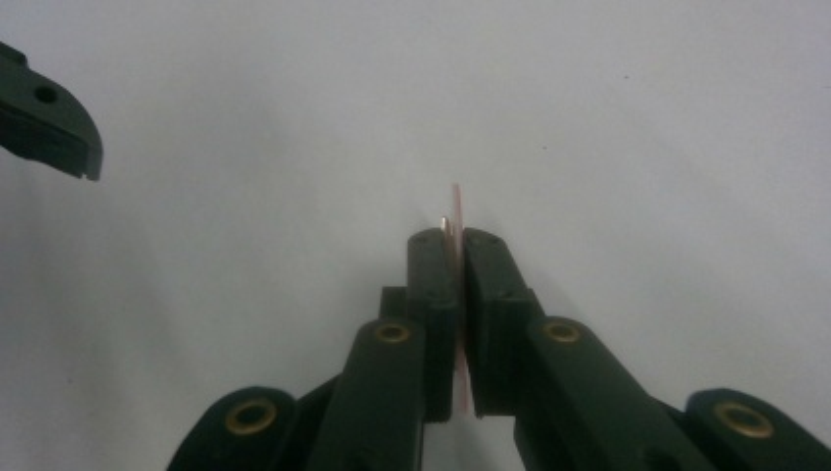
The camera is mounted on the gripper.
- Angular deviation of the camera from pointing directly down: 28°
